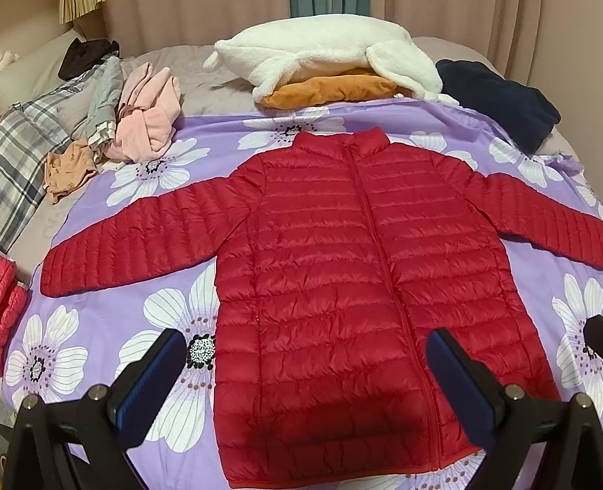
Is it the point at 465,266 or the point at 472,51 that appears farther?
the point at 472,51

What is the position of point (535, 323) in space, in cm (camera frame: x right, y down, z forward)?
(31.4, 10.3, 28.1)

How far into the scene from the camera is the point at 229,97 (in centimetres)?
63.4

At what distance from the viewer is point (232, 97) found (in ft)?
2.074

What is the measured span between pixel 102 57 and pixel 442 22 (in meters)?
1.563

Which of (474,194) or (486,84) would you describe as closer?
(474,194)

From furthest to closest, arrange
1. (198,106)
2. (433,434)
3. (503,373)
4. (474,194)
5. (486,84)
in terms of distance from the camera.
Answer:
(198,106), (486,84), (474,194), (503,373), (433,434)

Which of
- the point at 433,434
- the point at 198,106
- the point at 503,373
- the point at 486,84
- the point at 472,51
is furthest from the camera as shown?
the point at 472,51

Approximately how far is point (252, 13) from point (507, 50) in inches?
49.53

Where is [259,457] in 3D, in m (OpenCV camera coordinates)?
(-0.041, 0.199, 0.215)

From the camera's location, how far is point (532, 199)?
392 millimetres

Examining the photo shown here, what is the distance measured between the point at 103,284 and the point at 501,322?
0.564 meters

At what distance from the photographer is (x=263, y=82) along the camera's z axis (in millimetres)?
534

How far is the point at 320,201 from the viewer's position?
1.391 feet

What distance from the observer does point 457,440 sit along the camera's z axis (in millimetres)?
187

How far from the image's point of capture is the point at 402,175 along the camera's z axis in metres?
0.457

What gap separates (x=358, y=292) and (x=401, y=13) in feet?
4.299

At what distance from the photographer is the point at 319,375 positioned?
0.261 meters

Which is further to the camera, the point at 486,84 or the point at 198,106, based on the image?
the point at 198,106

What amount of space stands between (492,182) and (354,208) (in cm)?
26.6

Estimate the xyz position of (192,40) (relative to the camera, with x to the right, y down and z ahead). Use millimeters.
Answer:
(-540, -1003, 1070)

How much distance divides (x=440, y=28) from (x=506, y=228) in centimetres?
117.3

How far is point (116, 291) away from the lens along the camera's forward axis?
371mm
